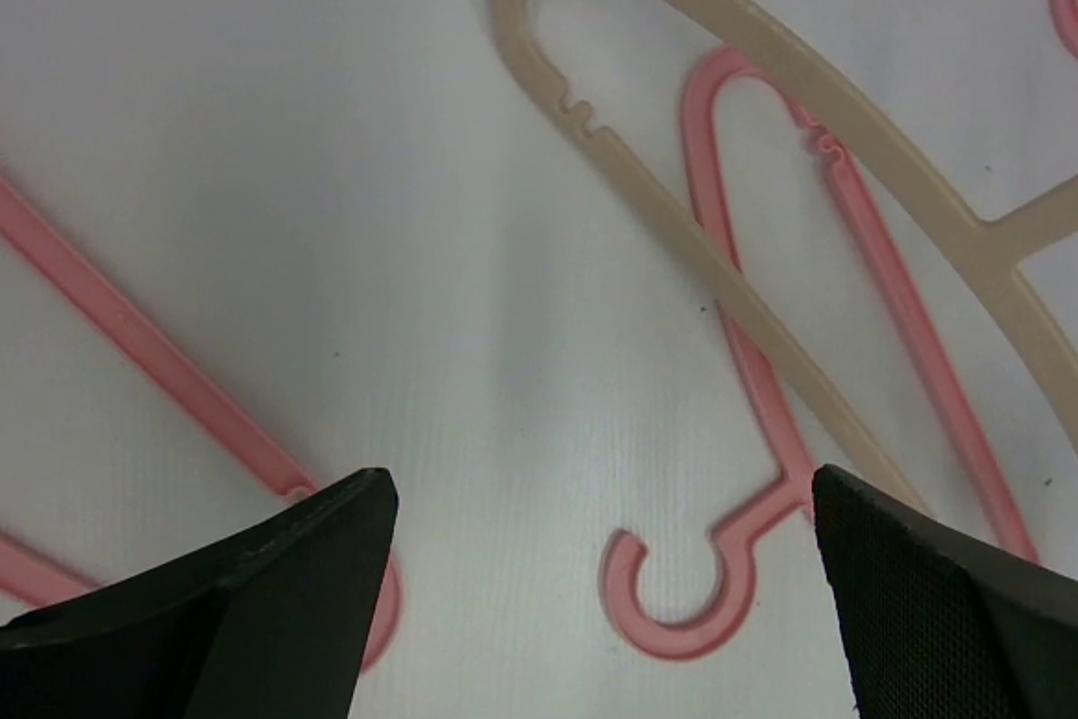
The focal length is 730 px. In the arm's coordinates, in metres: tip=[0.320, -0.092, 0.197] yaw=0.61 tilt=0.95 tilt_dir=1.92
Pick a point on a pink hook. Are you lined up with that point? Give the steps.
Pink hook: at (24, 575)
Where the gripper would land, going straight down: (469, 449)
Error right in the image: about -0.166 m
Error up in the image: about -0.044 m
Image right, in the arm's axes = (cos(yaw), sin(yaw)) = (cos(0.61), sin(0.61)) = (0.820, 0.573)
Image up, in the arm's axes = (-sin(yaw), cos(yaw)) = (-0.573, 0.820)
Move = error right * image right + error up * image up = -0.166 * (0.820, 0.573) + (-0.044) * (-0.573, 0.820) = (-0.111, -0.131) m
Goal = tip + move = (0.320, -0.092) + (-0.111, -0.131) = (0.209, -0.223) m
Length of the move = sqrt((-0.111)^2 + (-0.131)^2) = 0.172 m
Lined up (within 0.02 m)? 0.172 >= 0.02, so no
